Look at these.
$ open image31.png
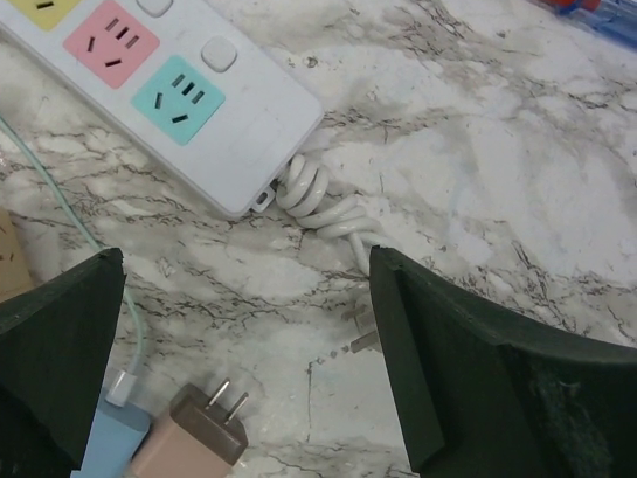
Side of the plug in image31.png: left.
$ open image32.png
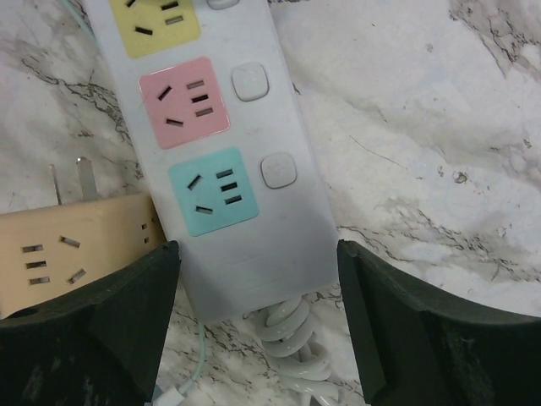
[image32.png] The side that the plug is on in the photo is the left.
